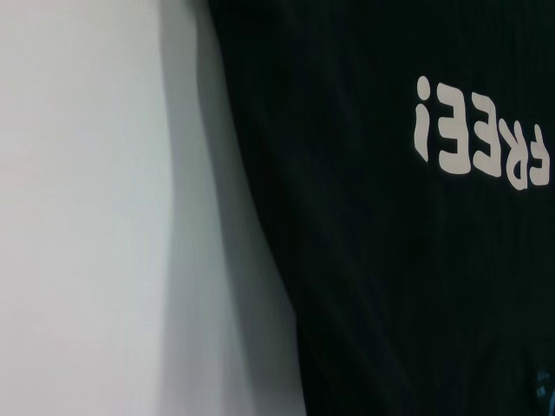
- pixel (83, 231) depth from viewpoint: 16.9 centimetres
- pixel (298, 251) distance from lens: 20.4 centimetres
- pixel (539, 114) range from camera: 39.6 centimetres
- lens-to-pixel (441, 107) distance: 30.8 centimetres
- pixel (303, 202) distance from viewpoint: 20.7 centimetres
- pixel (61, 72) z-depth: 17.5 centimetres
